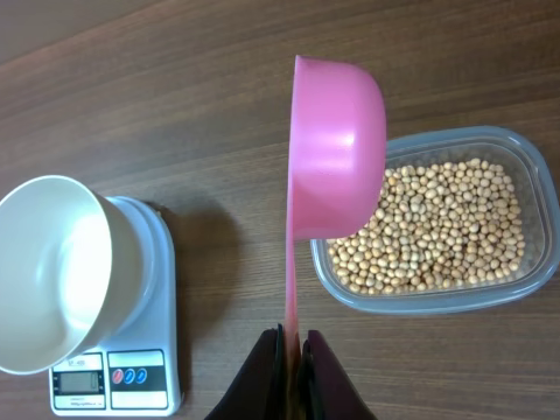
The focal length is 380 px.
Looking at this photo, what's the depth of the point at [51, 61] (millimetres)? Leave out the unit.
=> 543
Is the separation between the point at [440, 329] and the camera under 400mm?
=> Yes.
Need depth of the point at [349, 385] from the camera. (in millimetres) Leave out the unit.
=> 65
